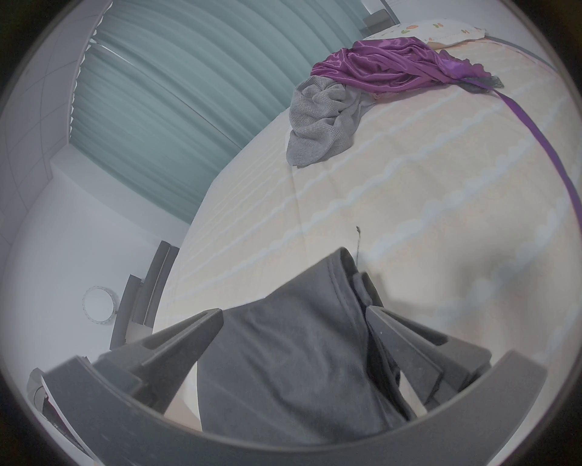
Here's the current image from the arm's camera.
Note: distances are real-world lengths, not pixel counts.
direct distance the spot at pixel (281,265)–the spot at pixel (147,196) ... 274.5 centimetres
camera depth of the spot at pixel (147,196) ... 181.3 centimetres
closest between the spot at pixel (367,100) and the spot at pixel (400,167) ... the spot at pixel (400,167)
the spot at pixel (281,265) distance to camera ... 21.0 centimetres
the spot at pixel (168,148) range from camera ... 135.4 centimetres
the spot at pixel (400,167) ↔ the spot at pixel (367,100) distance ... 22.9 centimetres
